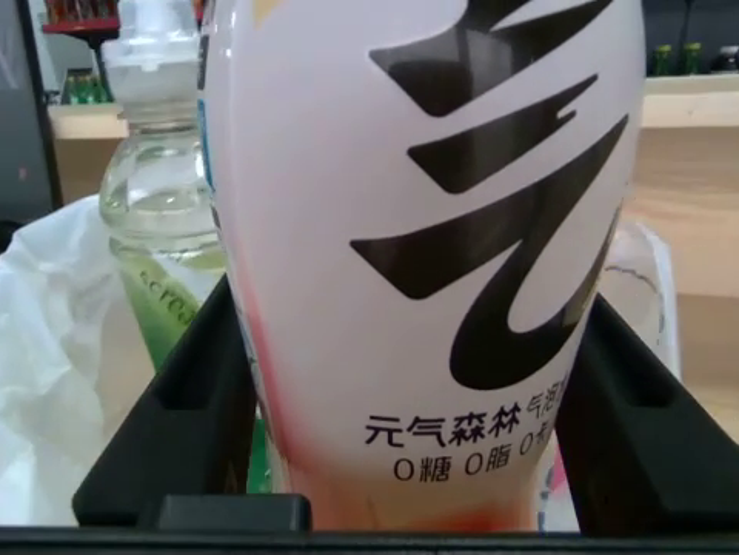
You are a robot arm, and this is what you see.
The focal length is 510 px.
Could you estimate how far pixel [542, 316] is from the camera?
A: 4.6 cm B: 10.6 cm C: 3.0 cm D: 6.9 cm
D
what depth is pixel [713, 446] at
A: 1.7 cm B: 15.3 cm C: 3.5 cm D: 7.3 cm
D
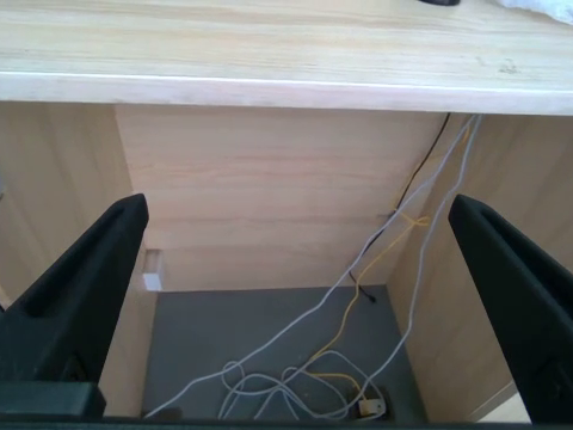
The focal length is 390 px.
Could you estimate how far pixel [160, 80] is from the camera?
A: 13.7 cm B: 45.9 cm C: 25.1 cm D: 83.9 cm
C
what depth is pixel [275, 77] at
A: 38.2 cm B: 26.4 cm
B
